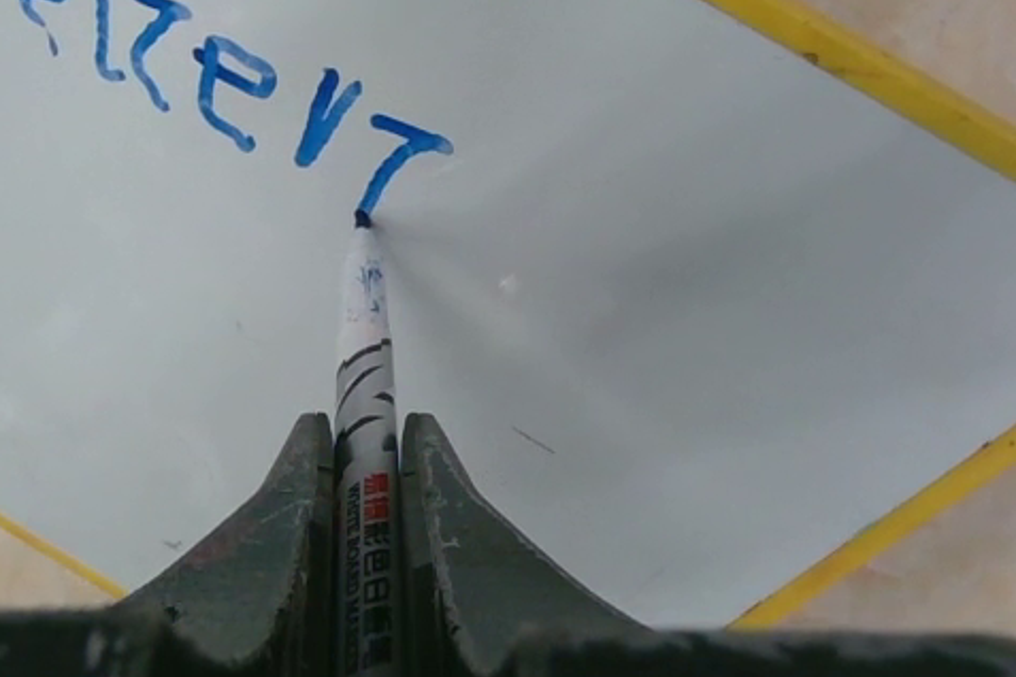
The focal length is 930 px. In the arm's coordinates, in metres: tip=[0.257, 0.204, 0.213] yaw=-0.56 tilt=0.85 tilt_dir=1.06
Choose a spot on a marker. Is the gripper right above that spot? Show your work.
Marker: pixel (361, 326)
Spot straight below the gripper: (415, 351)
Gap right in the picture ≈ -0.005 m
Gap up in the picture ≈ 0.017 m
Picture right, in the arm's axes = (cos(yaw), sin(yaw)) = (cos(-0.56), sin(-0.56)) = (0.847, -0.531)
Picture up, in the arm's axes = (-sin(yaw), cos(yaw)) = (0.531, 0.847)
Move = gap right × picture right + gap up × picture up = -0.005 × (0.847, -0.531) + 0.017 × (0.531, 0.847) = (0.005, 0.017) m
New position = tip + move = (0.257, 0.204) + (0.005, 0.017) = (0.262, 0.221) m
Length of the move = √(0.005² + 0.017²) = 0.018 m
Lined up (within 0.02 m)? 0.018 < 0.02, so yes
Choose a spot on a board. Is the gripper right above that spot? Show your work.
Board: pixel (22, 60)
Spot straight below the gripper: (415, 351)
Gap right in the picture ≈ -0.082 m
Gap up in the picture ≈ 0.072 m
Picture right, in the arm's axes = (cos(yaw), sin(yaw)) = (cos(-0.56), sin(-0.56)) = (0.847, -0.531)
Picture up, in the arm's axes = (-sin(yaw), cos(yaw)) = (0.531, 0.847)
Move = gap right × picture right + gap up × picture up = -0.082 × (0.847, -0.531) + 0.072 × (0.531, 0.847) = (-0.031, 0.105) m
New position = tip + move = (0.257, 0.204) + (-0.031, 0.105) = (0.226, 0.309) m
Length of the move = √((-0.031)² + 0.105²) = 0.109 m
Lined up (within 0.02 m)? 0.109 ≥ 0.02, so no
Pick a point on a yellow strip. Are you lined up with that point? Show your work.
Yellow strip: pixel (763, 18)
Spot straight below the gripper: (415, 351)
Gap right in the picture ≈ 0.060 m
Gap up in the picture ≈ 0.067 m
Picture right, in the arm's axes = (cos(yaw), sin(yaw)) = (cos(-0.56), sin(-0.56)) = (0.847, -0.531)
Picture up, in the arm's axes = (-sin(yaw), cos(yaw)) = (0.531, 0.847)
Move = gap right × picture right + gap up × picture up = 0.060 × (0.847, -0.531) + 0.067 × (0.531, 0.847) = (0.086, 0.025) m
New position = tip + move = (0.257, 0.204) + (0.086, 0.025) = (0.343, 0.229) m
Length of the move = √(0.086² + 0.025²) = 0.090 m
Lined up (within 0.02 m)? 0.090 ≥ 0.02, so no
